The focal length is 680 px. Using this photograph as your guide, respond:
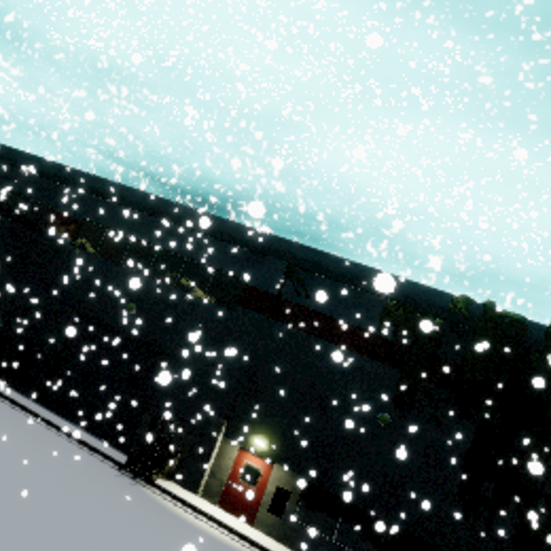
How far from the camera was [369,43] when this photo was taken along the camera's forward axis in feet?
16.0

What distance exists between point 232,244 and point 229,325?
11.7ft

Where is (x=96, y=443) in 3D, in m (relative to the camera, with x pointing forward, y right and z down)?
(28.64, -7.49, 6.70)

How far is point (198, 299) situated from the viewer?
3100 centimetres

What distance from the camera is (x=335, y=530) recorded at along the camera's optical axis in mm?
27983

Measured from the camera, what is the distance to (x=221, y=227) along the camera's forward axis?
31439 millimetres

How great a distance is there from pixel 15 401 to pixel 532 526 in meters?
18.9

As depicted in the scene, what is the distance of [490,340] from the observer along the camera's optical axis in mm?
28417

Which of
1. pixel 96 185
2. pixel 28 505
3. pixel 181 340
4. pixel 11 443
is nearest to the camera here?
pixel 28 505

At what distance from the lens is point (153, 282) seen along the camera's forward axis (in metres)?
31.6

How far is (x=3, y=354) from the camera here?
31878 mm

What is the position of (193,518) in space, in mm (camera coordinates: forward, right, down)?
(25812, -3166, 8195)

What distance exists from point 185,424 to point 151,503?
18.1 feet

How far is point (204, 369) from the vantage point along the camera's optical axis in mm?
30183

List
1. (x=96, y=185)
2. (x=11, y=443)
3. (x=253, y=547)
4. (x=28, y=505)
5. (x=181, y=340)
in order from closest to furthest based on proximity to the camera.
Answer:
(x=28, y=505) → (x=11, y=443) → (x=253, y=547) → (x=181, y=340) → (x=96, y=185)

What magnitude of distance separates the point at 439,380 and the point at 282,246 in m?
7.76

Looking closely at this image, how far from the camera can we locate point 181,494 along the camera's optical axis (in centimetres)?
2729

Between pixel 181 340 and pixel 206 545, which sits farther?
pixel 181 340

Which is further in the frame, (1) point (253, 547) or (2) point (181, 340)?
(2) point (181, 340)

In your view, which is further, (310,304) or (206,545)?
(310,304)

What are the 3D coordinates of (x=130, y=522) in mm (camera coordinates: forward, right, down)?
(20354, -4277, 6729)

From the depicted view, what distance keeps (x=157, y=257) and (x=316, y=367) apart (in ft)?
28.2

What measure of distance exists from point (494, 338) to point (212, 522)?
40.2 ft
